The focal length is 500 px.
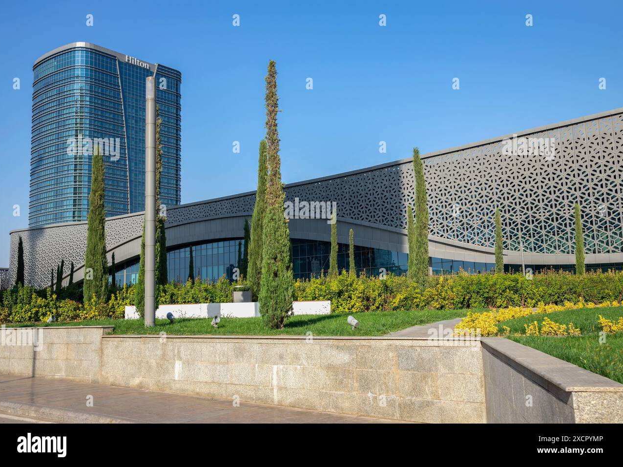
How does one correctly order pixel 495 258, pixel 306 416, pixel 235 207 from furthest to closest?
pixel 235 207
pixel 495 258
pixel 306 416

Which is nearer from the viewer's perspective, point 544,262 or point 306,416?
point 306,416

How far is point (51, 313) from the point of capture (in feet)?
64.7

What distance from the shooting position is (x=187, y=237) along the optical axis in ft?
170

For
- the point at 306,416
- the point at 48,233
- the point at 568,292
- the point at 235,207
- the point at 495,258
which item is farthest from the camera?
the point at 48,233

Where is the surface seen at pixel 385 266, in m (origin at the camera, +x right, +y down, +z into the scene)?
(6.07, 2.66, 41.02)

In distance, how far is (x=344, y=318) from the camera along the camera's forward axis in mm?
14050

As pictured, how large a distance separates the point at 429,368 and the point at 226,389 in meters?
4.05

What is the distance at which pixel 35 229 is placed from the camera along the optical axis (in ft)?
226

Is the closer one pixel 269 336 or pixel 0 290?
pixel 269 336

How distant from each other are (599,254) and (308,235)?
22.2 meters

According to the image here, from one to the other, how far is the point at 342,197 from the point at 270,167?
32.0 metres

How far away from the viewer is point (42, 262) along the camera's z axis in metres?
68.1

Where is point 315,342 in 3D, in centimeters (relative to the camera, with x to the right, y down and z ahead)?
(6, 180, 832)

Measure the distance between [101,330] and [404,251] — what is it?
30.8m

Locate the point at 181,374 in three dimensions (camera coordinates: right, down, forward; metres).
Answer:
(-2.58, 2.80, 9.98)

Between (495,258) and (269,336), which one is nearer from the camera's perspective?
(269,336)

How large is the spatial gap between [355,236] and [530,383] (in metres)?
37.2

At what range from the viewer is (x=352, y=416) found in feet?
25.0

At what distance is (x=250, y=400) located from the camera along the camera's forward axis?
29.4 ft

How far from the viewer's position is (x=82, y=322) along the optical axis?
15.7m

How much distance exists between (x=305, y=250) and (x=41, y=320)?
27.9 metres

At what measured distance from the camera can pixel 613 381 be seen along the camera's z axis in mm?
3498
